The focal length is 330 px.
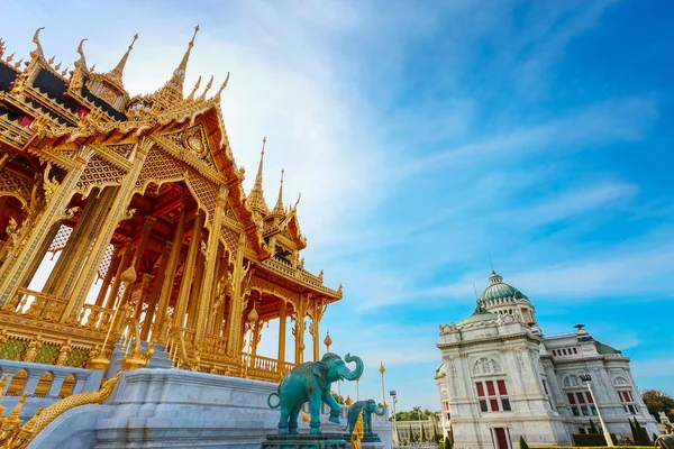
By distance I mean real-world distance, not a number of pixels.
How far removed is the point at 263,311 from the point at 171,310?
576 centimetres

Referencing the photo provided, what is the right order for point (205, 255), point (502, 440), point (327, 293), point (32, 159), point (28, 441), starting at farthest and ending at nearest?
point (502, 440), point (327, 293), point (205, 255), point (32, 159), point (28, 441)

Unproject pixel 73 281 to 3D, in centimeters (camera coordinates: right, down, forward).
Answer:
(-627, 135, 780)

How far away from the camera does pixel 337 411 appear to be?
4324 millimetres

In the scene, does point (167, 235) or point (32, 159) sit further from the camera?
point (167, 235)

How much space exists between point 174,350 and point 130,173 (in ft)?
16.9

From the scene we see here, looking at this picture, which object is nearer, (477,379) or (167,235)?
(167,235)

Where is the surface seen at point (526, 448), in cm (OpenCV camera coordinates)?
(1317, 1560, 2281)

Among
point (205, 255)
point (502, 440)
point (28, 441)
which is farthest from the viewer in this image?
point (502, 440)

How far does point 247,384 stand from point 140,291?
13.4 meters

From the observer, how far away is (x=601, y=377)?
4181cm

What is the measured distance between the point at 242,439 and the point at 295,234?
17000 mm

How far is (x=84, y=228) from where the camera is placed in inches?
343

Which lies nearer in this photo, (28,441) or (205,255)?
(28,441)

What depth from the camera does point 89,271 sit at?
7.73 metres

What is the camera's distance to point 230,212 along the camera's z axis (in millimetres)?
12891

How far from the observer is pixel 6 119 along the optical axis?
7363 mm

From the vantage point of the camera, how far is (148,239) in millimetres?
14141

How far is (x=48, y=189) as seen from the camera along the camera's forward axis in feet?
24.8

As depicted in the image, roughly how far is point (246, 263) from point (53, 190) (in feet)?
22.1

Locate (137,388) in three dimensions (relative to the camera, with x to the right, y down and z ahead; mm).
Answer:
(-2630, 2171, 4324)

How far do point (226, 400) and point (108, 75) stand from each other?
667 inches

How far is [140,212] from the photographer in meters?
13.6
